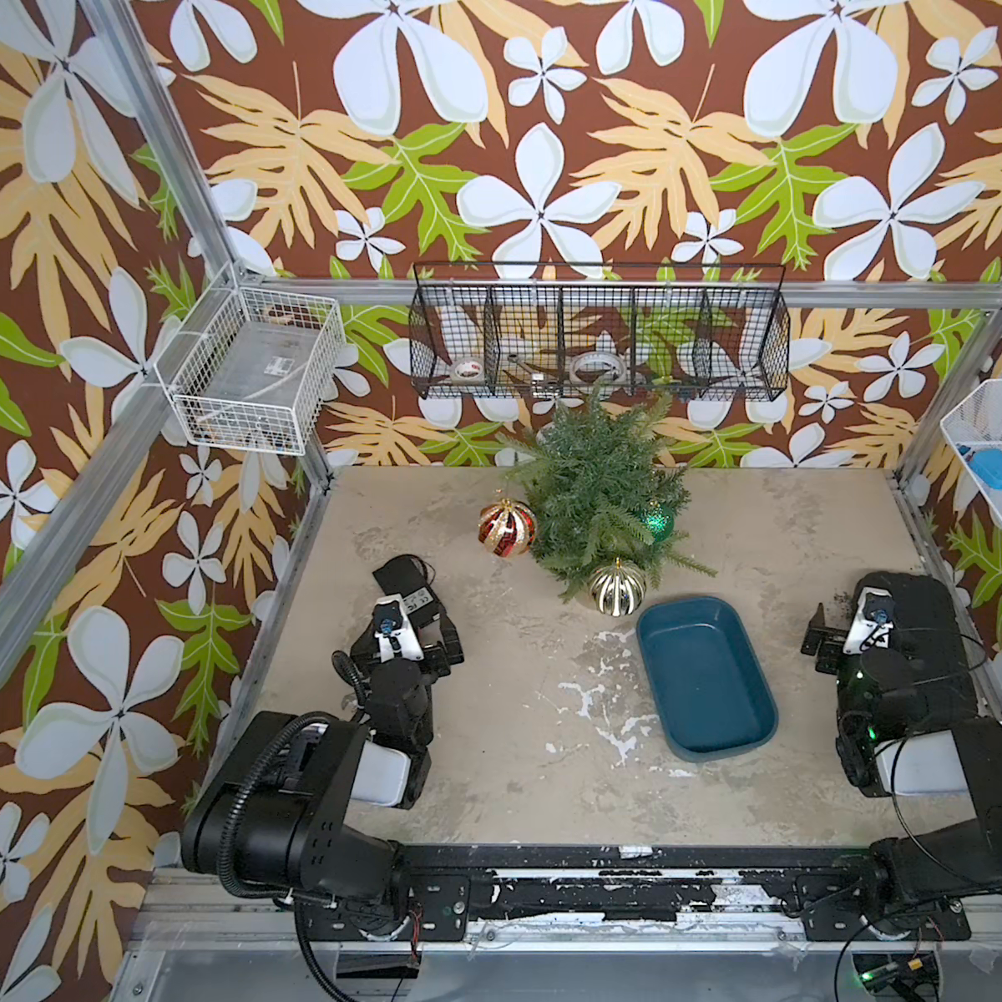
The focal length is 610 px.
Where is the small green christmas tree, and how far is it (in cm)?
(604, 495), 83.1 cm
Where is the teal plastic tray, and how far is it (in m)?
(709, 685), 0.947 m
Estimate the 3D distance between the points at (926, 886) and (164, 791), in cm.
91.3
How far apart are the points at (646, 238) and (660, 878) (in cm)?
88.6
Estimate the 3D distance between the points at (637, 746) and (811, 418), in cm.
70.5
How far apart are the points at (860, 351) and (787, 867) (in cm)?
82.0
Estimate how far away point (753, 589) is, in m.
1.06
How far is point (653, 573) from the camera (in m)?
0.86
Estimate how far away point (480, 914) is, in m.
0.76
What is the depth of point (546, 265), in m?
0.94
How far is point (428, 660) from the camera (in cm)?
81.9
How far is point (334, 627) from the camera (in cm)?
100.6
